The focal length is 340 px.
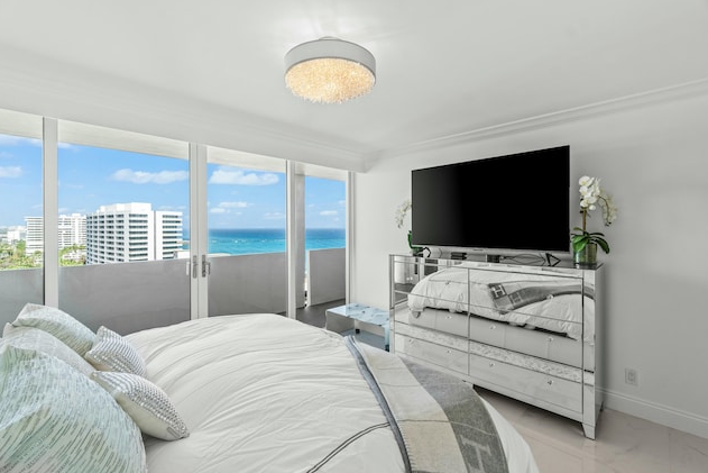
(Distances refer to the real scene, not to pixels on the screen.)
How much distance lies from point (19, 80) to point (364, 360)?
2.78 meters

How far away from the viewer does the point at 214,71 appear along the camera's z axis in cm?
221

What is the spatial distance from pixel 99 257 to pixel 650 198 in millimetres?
4307

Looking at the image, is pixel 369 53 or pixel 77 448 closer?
pixel 77 448

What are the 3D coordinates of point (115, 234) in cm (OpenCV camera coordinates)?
(-193, -2, 277)

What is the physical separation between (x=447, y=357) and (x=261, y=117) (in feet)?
9.21

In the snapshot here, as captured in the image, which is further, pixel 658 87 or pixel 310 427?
pixel 658 87

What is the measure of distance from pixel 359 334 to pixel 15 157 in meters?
3.71

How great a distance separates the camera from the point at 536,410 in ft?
9.12

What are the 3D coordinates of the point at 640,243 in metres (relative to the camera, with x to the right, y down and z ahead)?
(2.23, 0.05, 2.66)

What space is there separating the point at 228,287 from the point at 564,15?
3.30 meters

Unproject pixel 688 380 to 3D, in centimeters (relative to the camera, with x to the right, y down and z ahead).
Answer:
(242, 104, 247)

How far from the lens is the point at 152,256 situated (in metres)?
2.96

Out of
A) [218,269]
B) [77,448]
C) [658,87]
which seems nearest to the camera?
[77,448]

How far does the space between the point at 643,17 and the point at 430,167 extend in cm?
208

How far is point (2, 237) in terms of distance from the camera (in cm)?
228

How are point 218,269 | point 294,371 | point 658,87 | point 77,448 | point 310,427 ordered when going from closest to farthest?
point 77,448, point 310,427, point 294,371, point 658,87, point 218,269

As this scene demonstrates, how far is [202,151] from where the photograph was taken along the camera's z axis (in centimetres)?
321

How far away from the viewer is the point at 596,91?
2522 mm

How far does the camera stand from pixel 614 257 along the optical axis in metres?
2.78

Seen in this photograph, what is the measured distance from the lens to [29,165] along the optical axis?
2384 millimetres

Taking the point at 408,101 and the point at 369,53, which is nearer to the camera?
the point at 369,53

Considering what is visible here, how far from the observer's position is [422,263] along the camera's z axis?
3.42 m
